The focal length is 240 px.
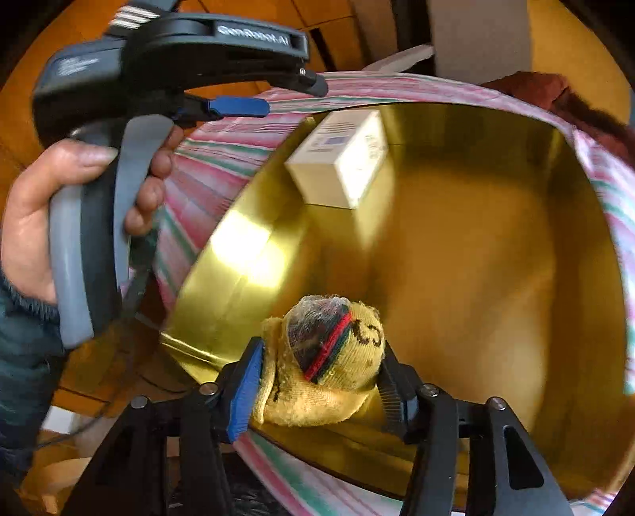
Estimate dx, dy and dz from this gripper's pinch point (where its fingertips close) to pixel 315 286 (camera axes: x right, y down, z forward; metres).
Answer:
(-0.002, -0.030, 0.051)

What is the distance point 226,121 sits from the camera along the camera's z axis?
0.541 m

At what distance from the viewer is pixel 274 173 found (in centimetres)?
21.3

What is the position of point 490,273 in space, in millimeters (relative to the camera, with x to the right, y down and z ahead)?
(116, -3, 133)

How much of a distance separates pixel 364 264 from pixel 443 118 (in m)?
0.169

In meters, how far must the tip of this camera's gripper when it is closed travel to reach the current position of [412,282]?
0.075

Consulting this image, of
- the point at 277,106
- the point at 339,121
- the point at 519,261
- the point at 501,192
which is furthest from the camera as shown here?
the point at 277,106

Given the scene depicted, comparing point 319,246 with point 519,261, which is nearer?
point 519,261

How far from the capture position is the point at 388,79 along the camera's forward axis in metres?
0.343

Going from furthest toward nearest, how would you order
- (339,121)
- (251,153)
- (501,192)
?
(251,153)
(339,121)
(501,192)

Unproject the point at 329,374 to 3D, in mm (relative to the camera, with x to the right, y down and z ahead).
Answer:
(5, 38, 91)

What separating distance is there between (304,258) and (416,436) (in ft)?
0.511

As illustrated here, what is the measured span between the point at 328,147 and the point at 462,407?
0.194 metres

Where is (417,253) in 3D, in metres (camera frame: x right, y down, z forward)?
(0.071, -0.018, 0.162)

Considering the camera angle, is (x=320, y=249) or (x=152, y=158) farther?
(x=320, y=249)

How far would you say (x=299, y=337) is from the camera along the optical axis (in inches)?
3.91

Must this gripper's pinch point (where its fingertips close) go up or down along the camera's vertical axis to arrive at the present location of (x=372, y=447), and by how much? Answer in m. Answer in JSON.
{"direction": "down", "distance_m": 0.058}

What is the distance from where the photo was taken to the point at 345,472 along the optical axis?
0.071 m

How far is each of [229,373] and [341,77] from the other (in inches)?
24.24

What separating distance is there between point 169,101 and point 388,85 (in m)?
0.398

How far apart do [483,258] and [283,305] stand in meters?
0.150

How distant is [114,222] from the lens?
8.0 centimetres

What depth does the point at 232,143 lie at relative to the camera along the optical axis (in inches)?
16.53

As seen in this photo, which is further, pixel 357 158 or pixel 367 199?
pixel 367 199

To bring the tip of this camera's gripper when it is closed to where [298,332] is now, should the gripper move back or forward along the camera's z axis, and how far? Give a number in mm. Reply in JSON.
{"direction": "back", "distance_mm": 28}

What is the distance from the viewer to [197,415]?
2.37 inches

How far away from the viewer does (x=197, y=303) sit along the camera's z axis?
16.9cm
